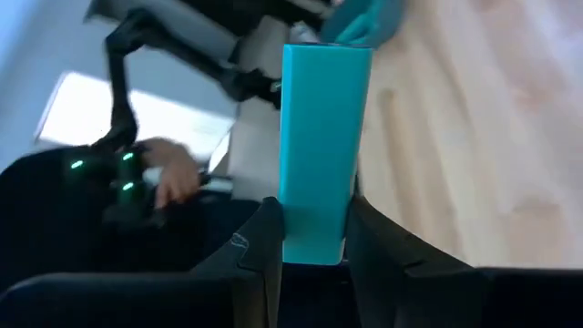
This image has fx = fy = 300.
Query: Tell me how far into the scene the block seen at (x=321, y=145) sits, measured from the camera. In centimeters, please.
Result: Measured from the camera, the block seen at (x=321, y=145) is 9.1 centimeters away.
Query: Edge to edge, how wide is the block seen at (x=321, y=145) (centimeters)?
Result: To grasp the block seen at (x=321, y=145), the gripper must open about 2.4 centimeters.
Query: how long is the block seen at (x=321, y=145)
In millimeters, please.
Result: Measured along its longest side, the block seen at (x=321, y=145) is about 73 millimeters.
